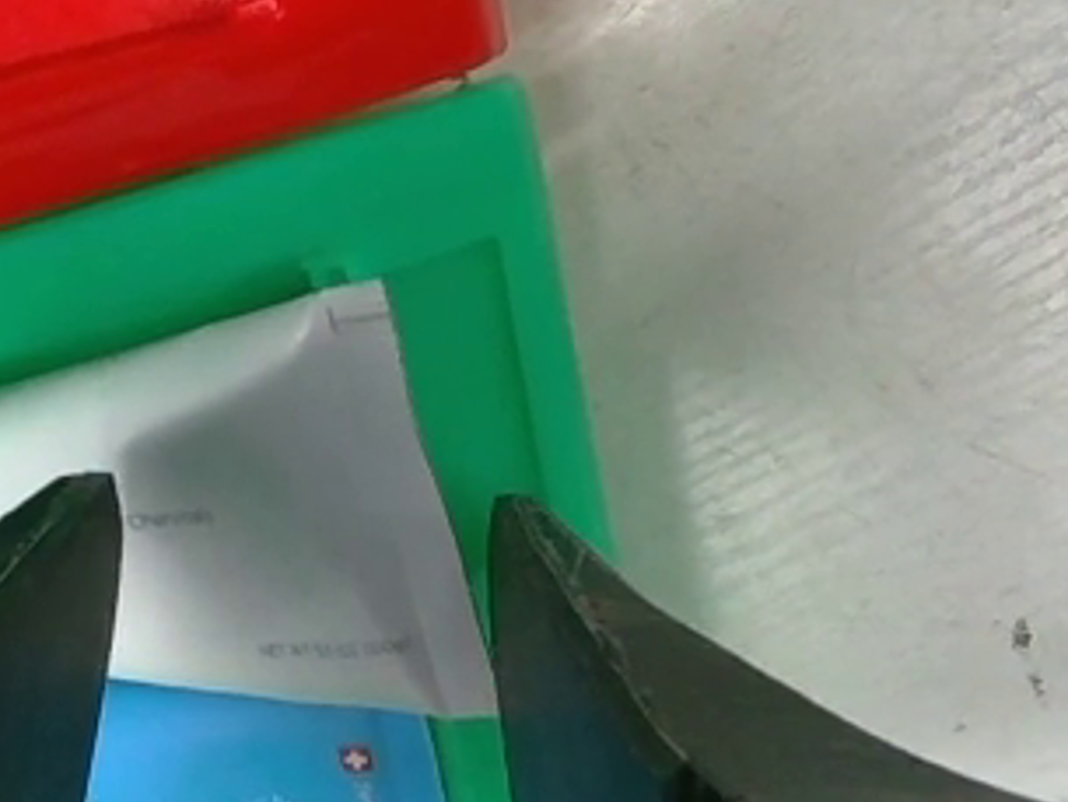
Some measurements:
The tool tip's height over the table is 0.047m.
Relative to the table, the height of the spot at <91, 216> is 0.071m.
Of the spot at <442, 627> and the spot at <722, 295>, the spot at <442, 627> is higher.
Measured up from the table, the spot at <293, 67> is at 0.051m.
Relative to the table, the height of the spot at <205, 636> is 0.050m.
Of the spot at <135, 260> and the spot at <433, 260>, the spot at <135, 260> is higher.
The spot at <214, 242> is 0.063m above the table.
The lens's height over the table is 0.169m.
